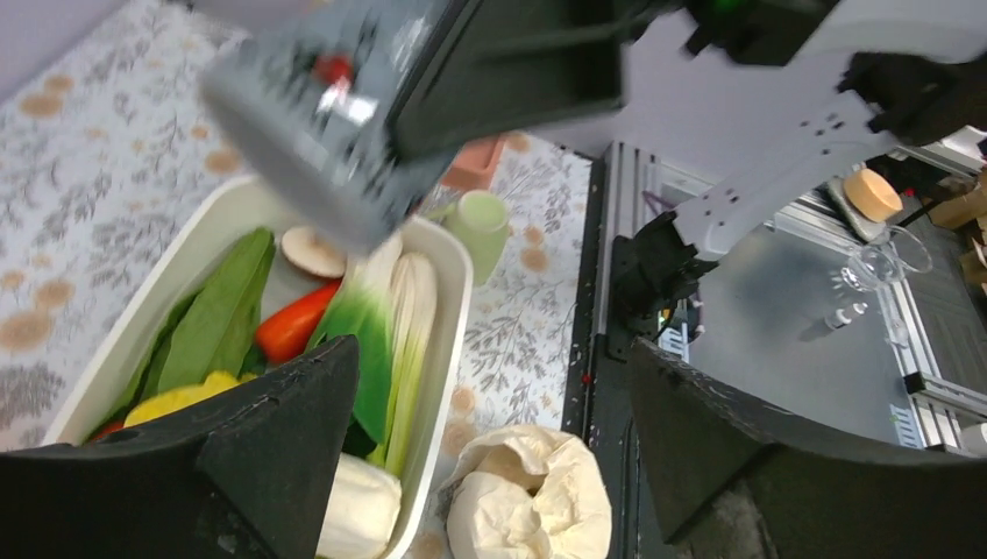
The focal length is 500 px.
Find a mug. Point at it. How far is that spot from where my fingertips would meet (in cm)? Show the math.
Where the fingertips would meet: pixel (488, 348), depth ≈ 14.9 cm
Mug: pixel (477, 216), depth ≈ 54.1 cm
Forward = object depth - fingertip depth = 54.1 - 14.9 = 39.2 cm
Right of the fingertips ≈ -1.7 cm
Down from the fingertips ≈ -9.3 cm
Straight-line distance = √(forward² + right² + down²) = √(39.2² + (-1.7)² + (-9.3)²) = 40.3 cm
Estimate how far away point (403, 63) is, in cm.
13.6
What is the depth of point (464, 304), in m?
0.501
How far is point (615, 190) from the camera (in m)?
0.780
